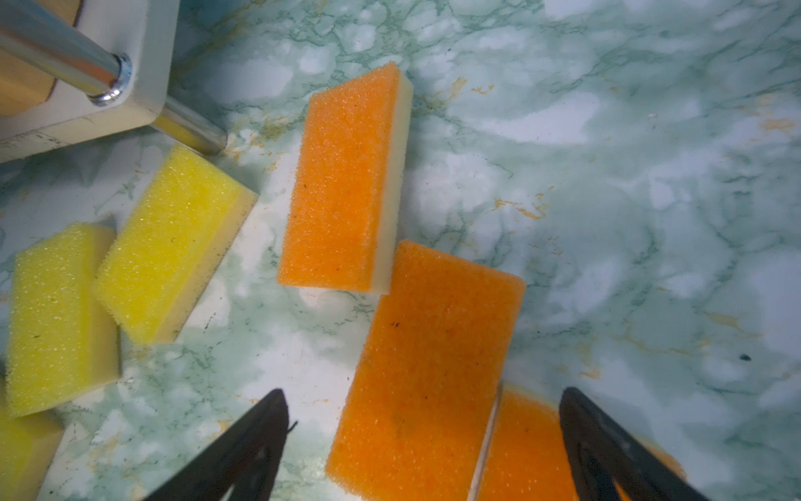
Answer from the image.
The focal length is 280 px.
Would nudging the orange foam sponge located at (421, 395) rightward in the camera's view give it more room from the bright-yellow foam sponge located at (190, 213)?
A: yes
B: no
A

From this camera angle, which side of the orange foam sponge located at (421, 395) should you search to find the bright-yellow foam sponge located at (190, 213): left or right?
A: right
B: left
B

